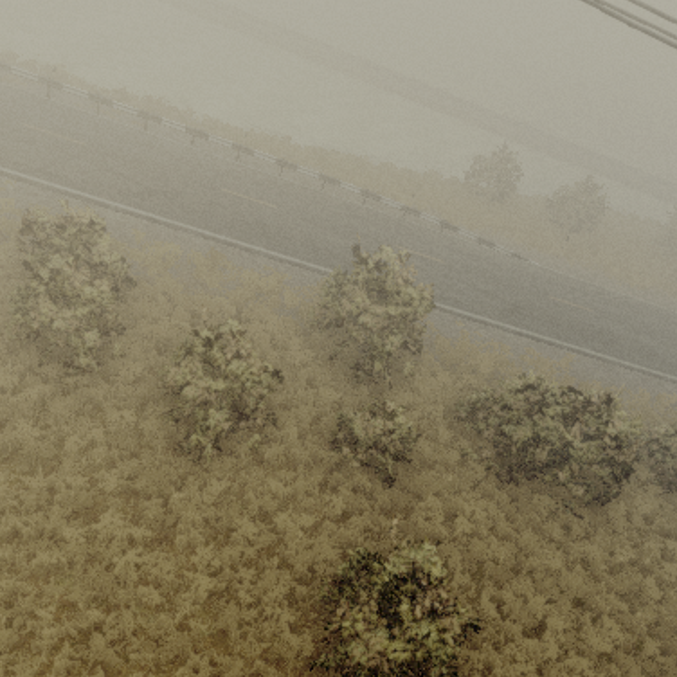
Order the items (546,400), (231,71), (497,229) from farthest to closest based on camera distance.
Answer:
(231,71) → (497,229) → (546,400)

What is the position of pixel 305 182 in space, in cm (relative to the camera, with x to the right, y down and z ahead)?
(-145, -732, 2805)

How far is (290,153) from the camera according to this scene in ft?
101

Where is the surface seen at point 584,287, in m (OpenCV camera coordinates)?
(12.32, -2.53, 27.90)

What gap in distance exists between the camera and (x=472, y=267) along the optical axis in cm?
2544

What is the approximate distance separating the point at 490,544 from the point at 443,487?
1.77 m

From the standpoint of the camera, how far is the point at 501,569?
12066 mm

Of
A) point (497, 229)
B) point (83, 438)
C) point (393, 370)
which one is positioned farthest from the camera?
point (497, 229)

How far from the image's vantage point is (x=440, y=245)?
26315 millimetres

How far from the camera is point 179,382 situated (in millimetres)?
12327

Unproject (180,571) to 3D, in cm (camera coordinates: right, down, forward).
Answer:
(-295, 446, 1106)

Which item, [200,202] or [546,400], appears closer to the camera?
[546,400]

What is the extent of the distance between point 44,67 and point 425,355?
2316 centimetres

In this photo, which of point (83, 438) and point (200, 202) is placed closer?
point (83, 438)

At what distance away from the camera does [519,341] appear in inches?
861

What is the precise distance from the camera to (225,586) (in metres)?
11.0

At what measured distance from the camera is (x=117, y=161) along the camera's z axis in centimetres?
2313

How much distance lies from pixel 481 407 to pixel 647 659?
7.14 metres

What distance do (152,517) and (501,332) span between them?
1497cm

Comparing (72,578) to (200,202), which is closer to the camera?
(72,578)

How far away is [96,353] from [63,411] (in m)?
1.57

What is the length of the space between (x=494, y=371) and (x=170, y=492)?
11.8m

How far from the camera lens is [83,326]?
43.8ft
